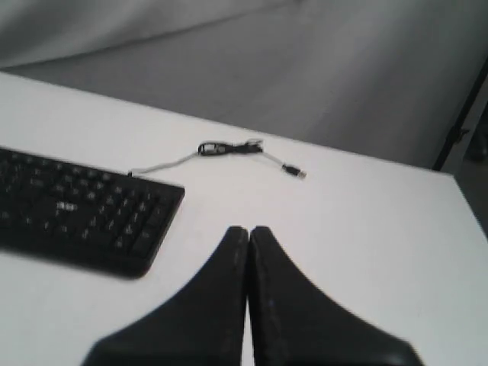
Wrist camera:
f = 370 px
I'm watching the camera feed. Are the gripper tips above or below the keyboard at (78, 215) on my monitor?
The gripper tips appear below the keyboard at (78, 215) in the picture.

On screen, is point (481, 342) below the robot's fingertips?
Yes.

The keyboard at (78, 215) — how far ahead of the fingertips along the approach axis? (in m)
0.26 metres forward.

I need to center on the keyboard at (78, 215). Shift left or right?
It's left for the keyboard at (78, 215).

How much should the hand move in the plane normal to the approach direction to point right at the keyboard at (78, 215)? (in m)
It's 0.18 metres left and 0.12 metres down in the gripper's frame.

